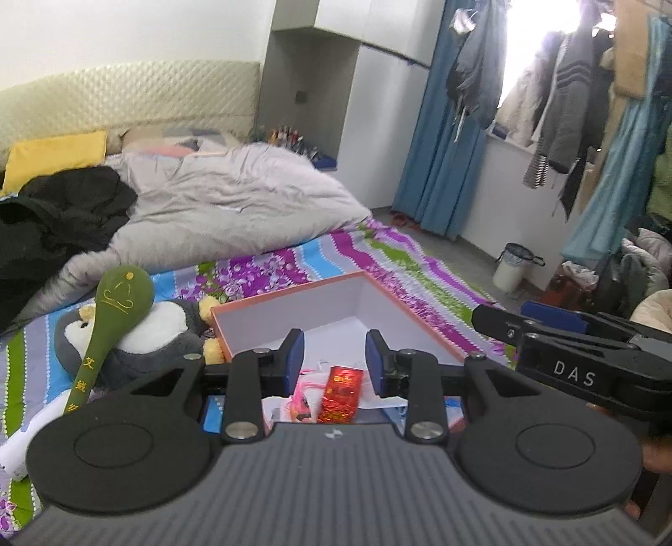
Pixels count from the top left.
Query: Estimate the distance that separates the spot at x=345, y=19 and the orange-rimmed box at x=391, y=303.
a. 1.712 m
b. 0.548 m
c. 0.969 m
d. 3.025 m
Result: a. 1.712 m
Query: distance camera the orange-rimmed box at x=391, y=303
a. 2.790 m
b. 0.264 m
c. 0.579 m
d. 1.271 m
Result: c. 0.579 m
Query: From the camera's point of view, is the spot at x=497, y=354 or the spot at x=294, y=407 farther away?
a. the spot at x=294, y=407
b. the spot at x=497, y=354
Result: b. the spot at x=497, y=354
Query: Tell me how far into the scene the spot at x=282, y=120 sits, measured from the camera.
a. 1.311 m
b. 2.066 m
Result: b. 2.066 m
Query: The spot at x=345, y=19 further away than the spot at x=368, y=54?
a. Yes
b. No
Result: b. No
Query: what is distance between the spot at x=497, y=354 and the spot at x=282, y=120
a. 1.039 m
b. 2.038 m
Result: b. 2.038 m
